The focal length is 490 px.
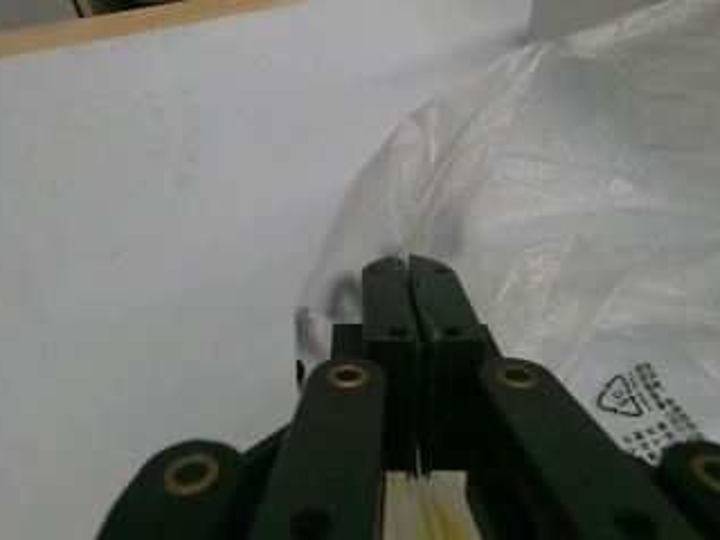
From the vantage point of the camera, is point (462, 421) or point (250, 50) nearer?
point (462, 421)

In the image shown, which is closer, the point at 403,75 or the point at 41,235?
the point at 41,235

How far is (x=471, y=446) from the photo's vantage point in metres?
0.083

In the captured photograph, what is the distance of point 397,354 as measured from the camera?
84 millimetres

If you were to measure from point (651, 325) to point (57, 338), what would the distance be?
9.53 inches

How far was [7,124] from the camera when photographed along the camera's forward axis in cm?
28.7

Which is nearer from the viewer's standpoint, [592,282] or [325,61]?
[592,282]

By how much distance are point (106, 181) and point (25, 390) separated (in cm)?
12.0

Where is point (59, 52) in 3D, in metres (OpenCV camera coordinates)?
(-0.213, -0.154, 0.342)

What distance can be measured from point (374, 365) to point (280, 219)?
0.173 m

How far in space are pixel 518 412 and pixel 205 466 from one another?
1.67 inches

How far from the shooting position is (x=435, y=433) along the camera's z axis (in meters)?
0.084

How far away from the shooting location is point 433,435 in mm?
84

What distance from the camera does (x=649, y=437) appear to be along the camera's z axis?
169mm

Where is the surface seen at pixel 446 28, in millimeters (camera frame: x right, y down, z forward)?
(66, -183, 369)

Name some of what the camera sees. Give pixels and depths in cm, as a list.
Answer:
- bag (644, 226): 23.0 cm

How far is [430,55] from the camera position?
1.128 ft

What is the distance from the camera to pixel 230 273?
219 millimetres
